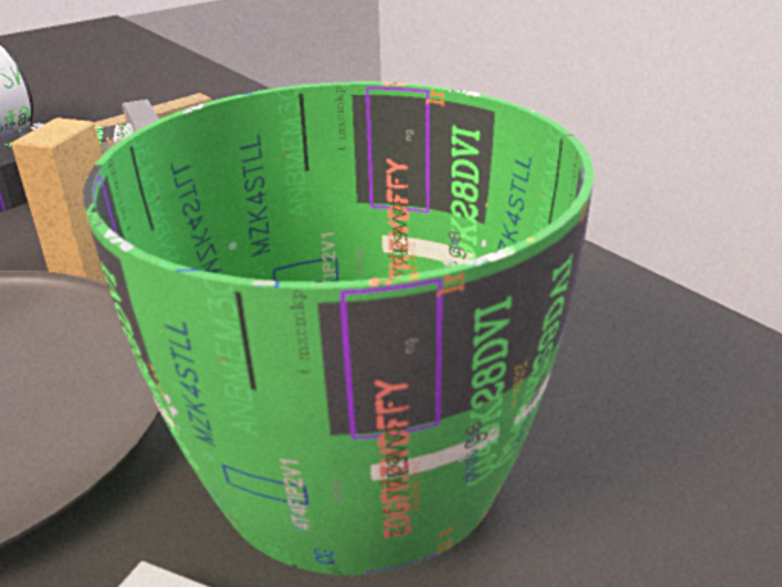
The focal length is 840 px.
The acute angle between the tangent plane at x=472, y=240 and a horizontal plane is 81 deg.
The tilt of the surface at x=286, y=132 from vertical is 2 deg.
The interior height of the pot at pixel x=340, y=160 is 10.4 centimeters.
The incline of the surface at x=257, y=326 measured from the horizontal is 89 deg.
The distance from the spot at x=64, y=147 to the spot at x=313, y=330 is 22.5 centimeters.
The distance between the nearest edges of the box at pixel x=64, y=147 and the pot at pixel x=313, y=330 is 10.5 centimeters.
